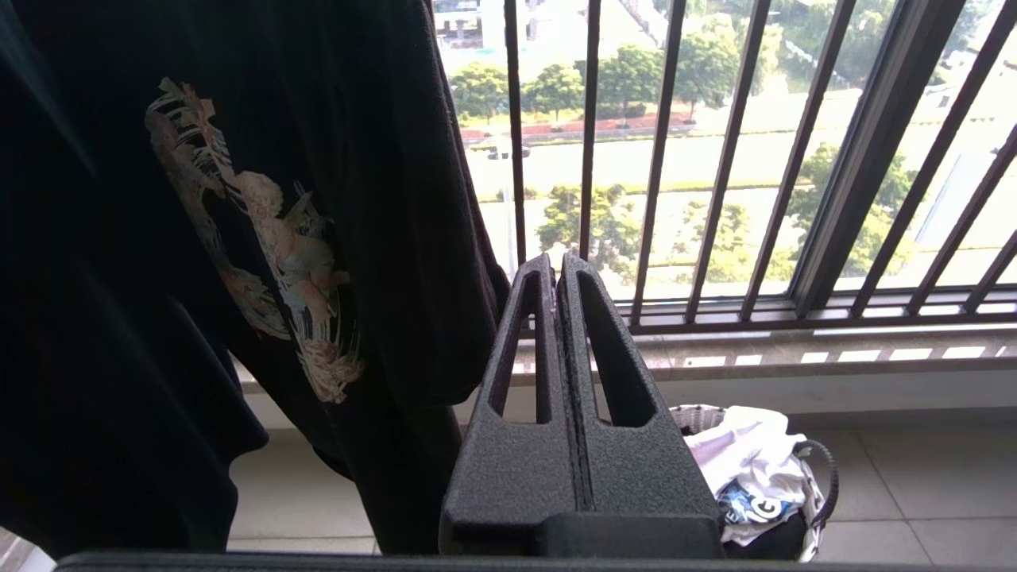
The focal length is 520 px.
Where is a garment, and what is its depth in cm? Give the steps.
Location: (743, 451)
Opposite edges: (733, 407), (776, 525)
Size in the image = √((776 - 733)² + (525 - 407)²) = 126 px
Actual size ≈ 21.0 cm
Depth = focal length × actual size / size in the image = 520 × 21.0 / 126 = 86.7 cm
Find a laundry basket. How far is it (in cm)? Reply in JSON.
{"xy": [697, 418], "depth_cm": 101.1}
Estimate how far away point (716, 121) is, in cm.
90.7
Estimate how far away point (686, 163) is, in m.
0.964
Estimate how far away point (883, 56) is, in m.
0.851
